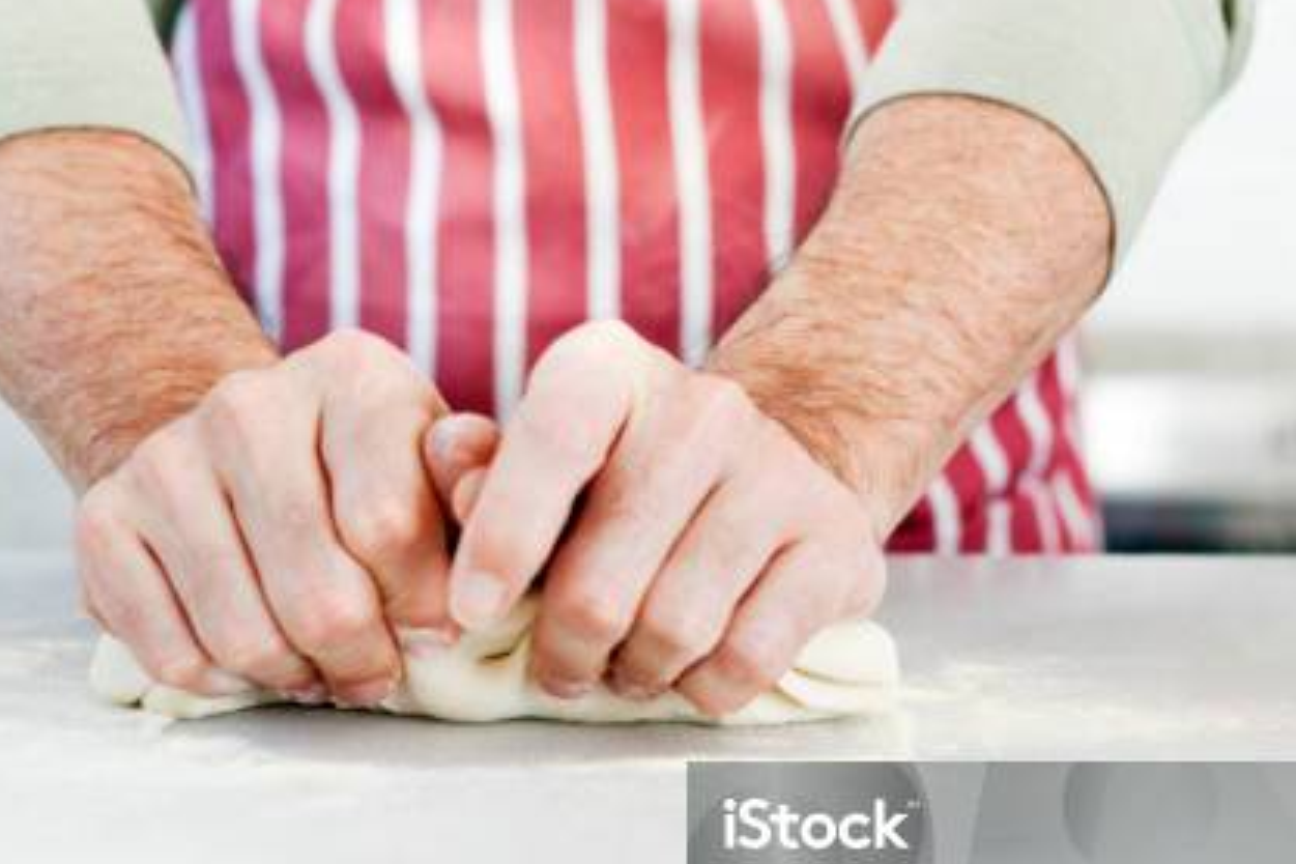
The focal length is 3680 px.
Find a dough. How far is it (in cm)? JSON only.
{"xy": [505, 685], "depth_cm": 95.4}
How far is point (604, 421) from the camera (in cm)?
90.6
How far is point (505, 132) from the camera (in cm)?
128.5
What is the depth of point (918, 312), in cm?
106.3
